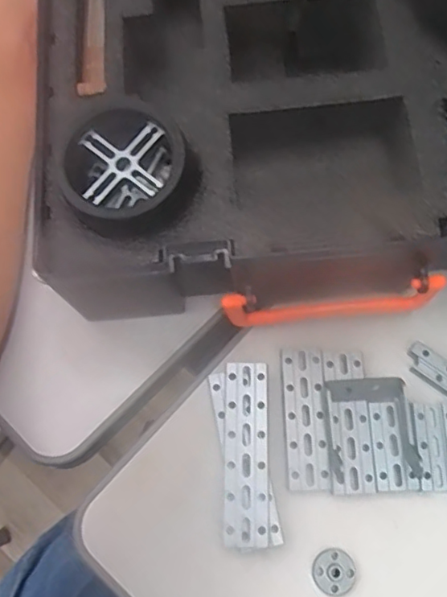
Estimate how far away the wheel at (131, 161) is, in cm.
27.2
